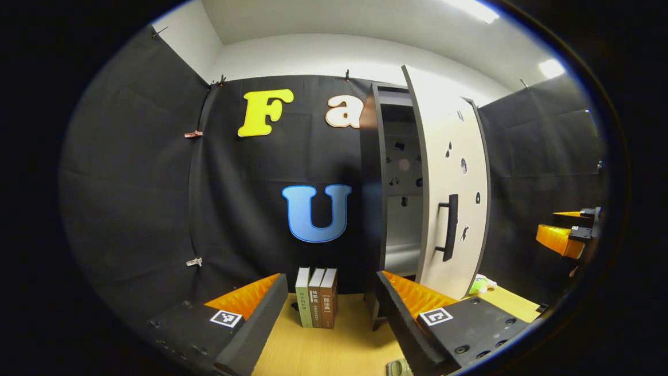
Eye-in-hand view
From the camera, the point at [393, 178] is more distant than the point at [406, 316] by 68.6 cm.
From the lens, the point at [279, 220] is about 81.4 cm away.
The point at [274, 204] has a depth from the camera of 81.4 cm.
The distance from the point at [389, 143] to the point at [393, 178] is 17.7 cm.
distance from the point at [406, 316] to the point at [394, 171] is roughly 74.0 cm
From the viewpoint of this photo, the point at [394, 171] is 75.9 cm away.
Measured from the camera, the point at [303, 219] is 82.6 cm away.
